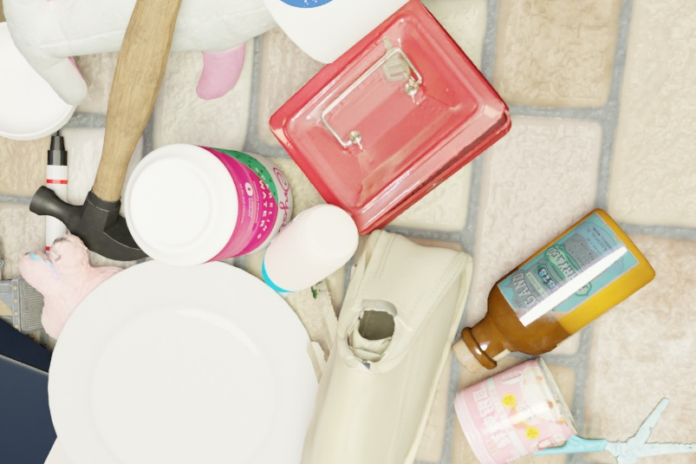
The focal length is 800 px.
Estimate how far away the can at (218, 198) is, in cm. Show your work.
Edge pixels: (122, 204), (292, 204)
Physical size ≈ 13.6 cm
Apparent size = 292 − 122 = 170 px
Depth = focal length × physical size / apparent size = 800 × 13.6 / 170 = 64.0 cm
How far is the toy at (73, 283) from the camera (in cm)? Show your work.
Edge pixels: (120, 266), (51, 338)
Physical size ≈ 9.1 cm
Apparent size = √((120 − 51)² + (338 − 266)²) = 100 px
Depth = focal length × physical size / apparent size = 800 × 9.1 / 100 = 72.8 cm
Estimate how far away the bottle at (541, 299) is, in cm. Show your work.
Edge pixels: (458, 358), (630, 238)
Physical size ≈ 16.2 cm
Apparent size = √((630 − 458)² + (358 − 238)²) = 210 px
Depth = focal length × physical size / apparent size = 800 × 16.2 / 210 = 61.7 cm
